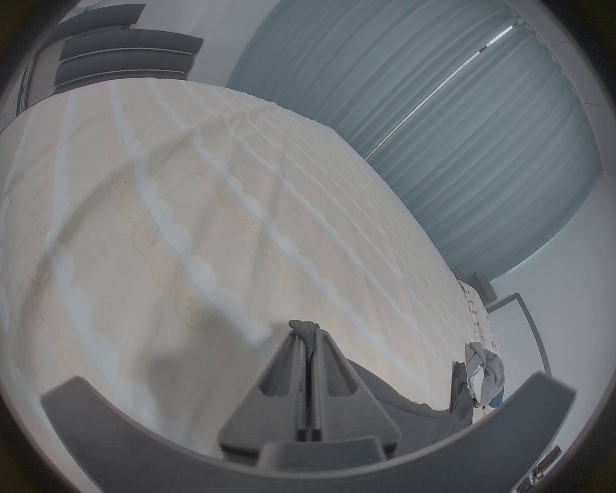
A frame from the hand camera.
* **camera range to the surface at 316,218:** 0.209 m
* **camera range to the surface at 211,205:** 0.126 m
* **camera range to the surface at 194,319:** 0.080 m
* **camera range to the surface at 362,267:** 0.214 m
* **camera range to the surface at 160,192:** 0.101 m
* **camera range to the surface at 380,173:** 1.165 m
